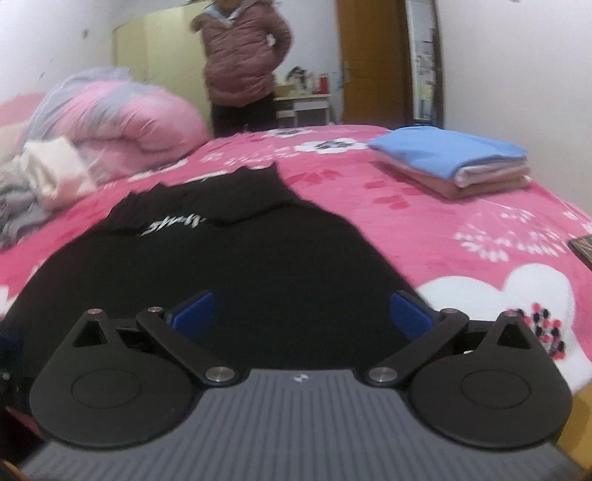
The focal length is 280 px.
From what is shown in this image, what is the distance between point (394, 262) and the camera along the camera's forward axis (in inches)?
10.33

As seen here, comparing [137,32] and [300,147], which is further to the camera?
[137,32]

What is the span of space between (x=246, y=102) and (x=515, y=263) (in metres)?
1.443

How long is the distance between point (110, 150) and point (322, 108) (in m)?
1.822

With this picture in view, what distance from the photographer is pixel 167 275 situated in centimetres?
26.5

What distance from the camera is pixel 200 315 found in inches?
4.25

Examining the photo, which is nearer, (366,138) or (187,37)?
(366,138)

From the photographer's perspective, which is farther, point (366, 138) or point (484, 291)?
point (366, 138)

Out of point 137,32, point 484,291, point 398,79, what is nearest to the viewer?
point 484,291

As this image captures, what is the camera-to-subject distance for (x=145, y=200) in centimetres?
50.3

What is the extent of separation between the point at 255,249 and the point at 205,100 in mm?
2209

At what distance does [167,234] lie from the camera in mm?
363

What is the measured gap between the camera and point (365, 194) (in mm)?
456

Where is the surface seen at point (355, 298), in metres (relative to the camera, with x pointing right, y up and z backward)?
(0.043, -0.054, -0.212)

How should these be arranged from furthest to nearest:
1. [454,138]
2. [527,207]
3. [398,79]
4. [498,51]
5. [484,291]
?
1. [398,79]
2. [498,51]
3. [454,138]
4. [527,207]
5. [484,291]

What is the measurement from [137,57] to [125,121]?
1776mm

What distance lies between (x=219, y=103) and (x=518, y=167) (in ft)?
4.618

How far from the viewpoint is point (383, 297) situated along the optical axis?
0.675 ft

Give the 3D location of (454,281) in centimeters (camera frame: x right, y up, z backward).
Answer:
(13.8, -4.6, -21.8)

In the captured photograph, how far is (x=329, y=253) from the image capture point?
275 millimetres

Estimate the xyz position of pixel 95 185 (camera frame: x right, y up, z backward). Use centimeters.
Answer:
(-69.7, 15.4, -74.3)

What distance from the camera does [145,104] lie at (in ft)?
2.427

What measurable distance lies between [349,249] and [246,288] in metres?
0.107
